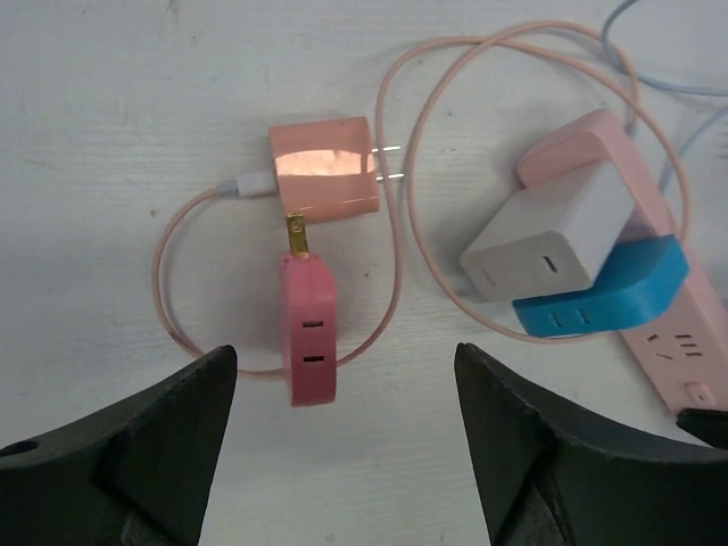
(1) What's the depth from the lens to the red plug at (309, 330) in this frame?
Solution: 153 millimetres
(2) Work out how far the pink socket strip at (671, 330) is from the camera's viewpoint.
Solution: 228 millimetres
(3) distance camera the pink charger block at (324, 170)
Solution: 184 millimetres
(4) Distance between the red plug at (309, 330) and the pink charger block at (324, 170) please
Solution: 70 millimetres
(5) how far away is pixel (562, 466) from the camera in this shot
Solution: 69 millimetres
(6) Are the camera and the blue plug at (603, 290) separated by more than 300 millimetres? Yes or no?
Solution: no
